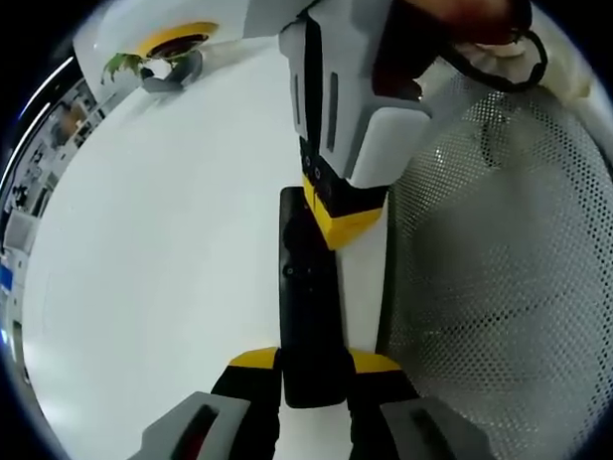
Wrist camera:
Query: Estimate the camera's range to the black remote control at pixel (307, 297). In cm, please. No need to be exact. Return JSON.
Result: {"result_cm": 11}
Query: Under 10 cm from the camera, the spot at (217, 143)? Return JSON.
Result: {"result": false}
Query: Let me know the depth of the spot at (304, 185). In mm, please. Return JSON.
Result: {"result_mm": 121}
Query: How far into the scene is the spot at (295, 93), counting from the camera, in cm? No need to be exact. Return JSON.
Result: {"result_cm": 8}
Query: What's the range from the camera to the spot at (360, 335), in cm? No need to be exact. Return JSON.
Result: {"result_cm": 12}
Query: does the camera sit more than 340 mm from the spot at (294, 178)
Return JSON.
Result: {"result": false}
